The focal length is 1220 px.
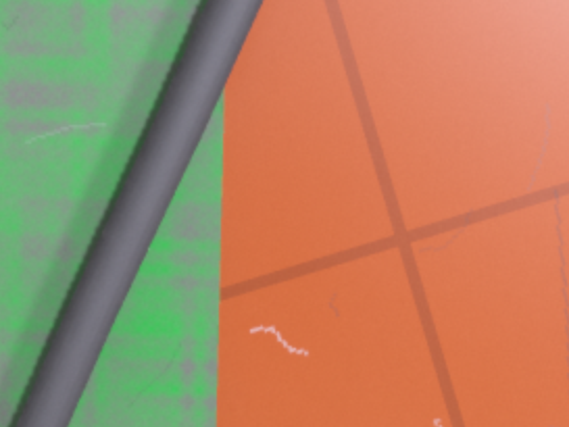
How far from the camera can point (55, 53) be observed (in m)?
0.163

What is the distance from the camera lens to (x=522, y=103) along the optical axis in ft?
0.541

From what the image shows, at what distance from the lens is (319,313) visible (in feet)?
0.556

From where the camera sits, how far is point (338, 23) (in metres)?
0.164

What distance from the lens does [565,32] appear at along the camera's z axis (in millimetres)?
163

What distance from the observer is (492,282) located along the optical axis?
0.553 ft
